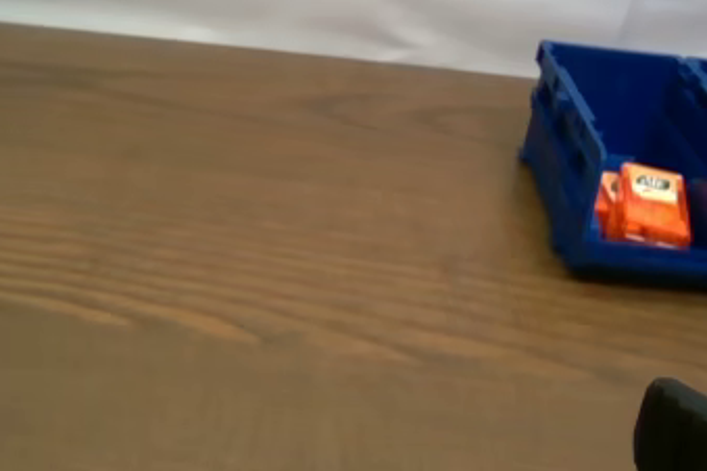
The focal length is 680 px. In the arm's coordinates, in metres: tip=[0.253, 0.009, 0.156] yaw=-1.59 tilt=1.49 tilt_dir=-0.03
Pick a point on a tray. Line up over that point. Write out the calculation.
Tray: pixel (572, 178)
Where the gripper would land: below the picture
Error right in the picture ≈ 0.147 m
Error up in the picture ≈ 0.266 m
Picture right, in the arm's axes = (cos(yaw), sin(yaw)) = (cos(-1.59), sin(-1.59)) = (-0.019, -1.000)
Picture up, in the arm's axes = (-sin(yaw), cos(yaw)) = (1.000, -0.019)
Move = error right · picture right + error up · picture up = 0.147 · (-0.019, -1.000) + 0.266 · (1.000, -0.019) = (0.263, -0.152) m
Goal = tip + move = (0.253, 0.009) + (0.263, -0.152) = (0.516, -0.143) m
Distance to move = √(0.263² + (-0.152)²) = 0.304 m
Lined up to begin with (within 0.02 m)? 0.304 ≥ 0.02, so no
